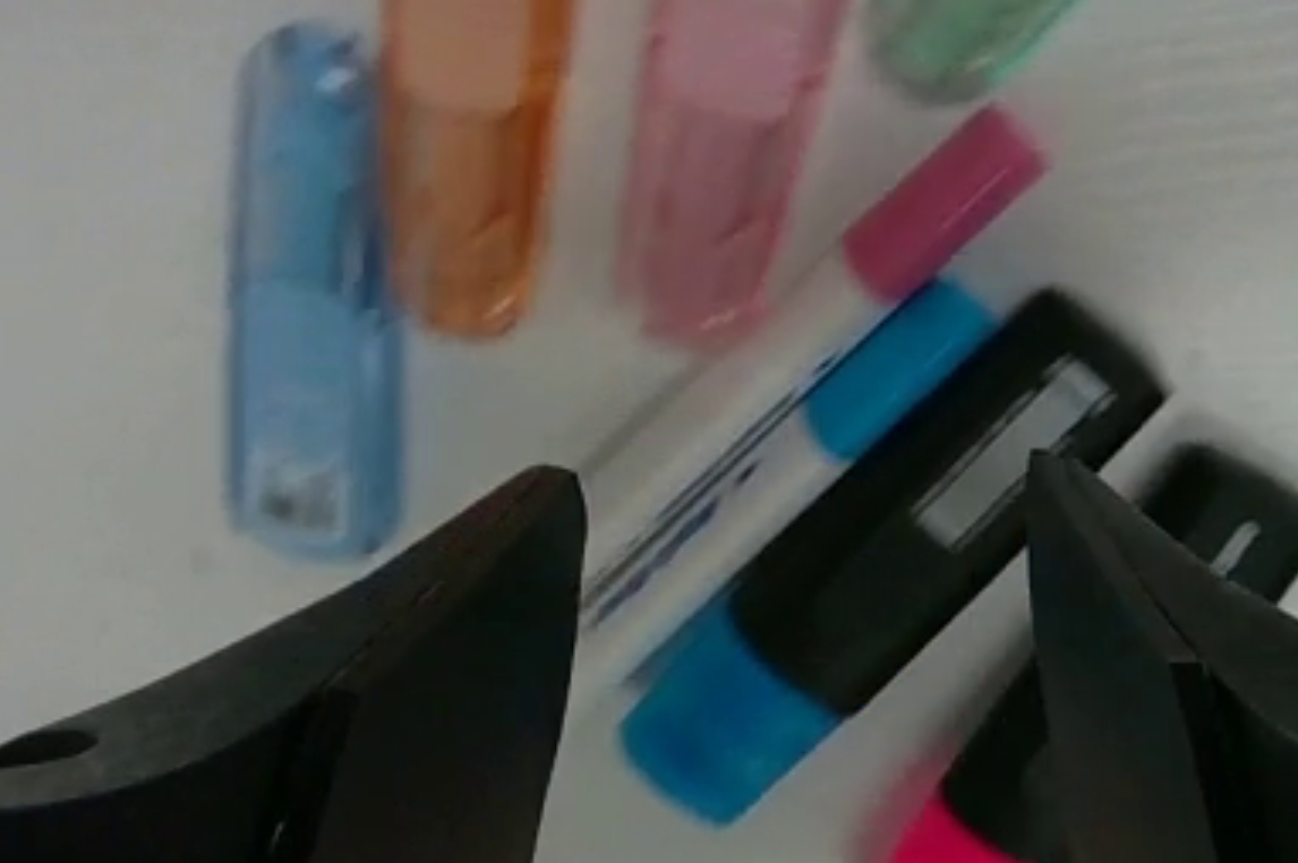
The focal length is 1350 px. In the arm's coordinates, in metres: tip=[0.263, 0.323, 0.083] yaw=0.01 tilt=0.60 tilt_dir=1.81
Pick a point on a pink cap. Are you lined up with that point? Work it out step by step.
Pink cap: at (905, 239)
Where the gripper would land if it went straight down: (867, 354)
Error right in the picture ≈ 0.005 m
Error up in the picture ≈ 0.017 m
Picture right, in the arm's axes = (cos(yaw), sin(yaw)) = (cos(0.01), sin(0.01)) = (1.000, 0.010)
Picture up, in the arm's axes = (-sin(yaw), cos(yaw)) = (-0.010, 1.000)
Move = error right · picture right + error up · picture up = 0.005 · (1.000, 0.010) + 0.017 · (-0.010, 1.000) = (0.005, 0.017) m
New position = tip + move = (0.263, 0.323) + (0.005, 0.017) = (0.268, 0.340) m
Distance to move = √(0.005² + 0.017²) = 0.018 m
Lined up (within 0.02 m)? 0.018 < 0.02, so yes
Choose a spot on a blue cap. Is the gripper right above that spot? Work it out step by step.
Blue cap: at (718, 732)
Where the gripper would land if it went straight down: (867, 354)
Error right in the picture ≈ -0.024 m
Error up in the picture ≈ -0.063 m
Picture right, in the arm's axes = (cos(yaw), sin(yaw)) = (cos(0.01), sin(0.01)) = (1.000, 0.010)
Picture up, in the arm's axes = (-sin(yaw), cos(yaw)) = (-0.010, 1.000)
Move = error right · picture right + error up · picture up = -0.024 · (1.000, 0.010) + (-0.063) · (-0.010, 1.000) = (-0.023, -0.063) m
New position = tip + move = (0.263, 0.323) + (-0.023, -0.063) = (0.240, 0.260) m
Distance to move = √((-0.023)² + (-0.063)²) = 0.067 m
Lined up (within 0.02 m)? 0.067 ≥ 0.02, so no
